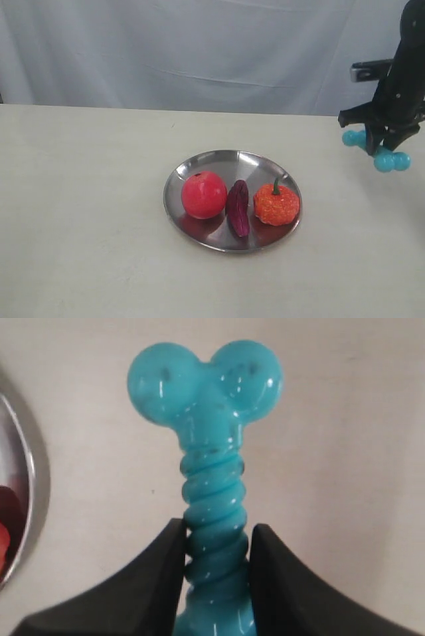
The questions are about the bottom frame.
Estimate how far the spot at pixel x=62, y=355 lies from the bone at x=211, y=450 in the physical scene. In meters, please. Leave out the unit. 0.194
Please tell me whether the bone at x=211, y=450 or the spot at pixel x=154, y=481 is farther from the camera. spot at pixel x=154, y=481
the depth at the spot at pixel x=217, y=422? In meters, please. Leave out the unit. 0.108
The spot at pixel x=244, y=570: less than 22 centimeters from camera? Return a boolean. True
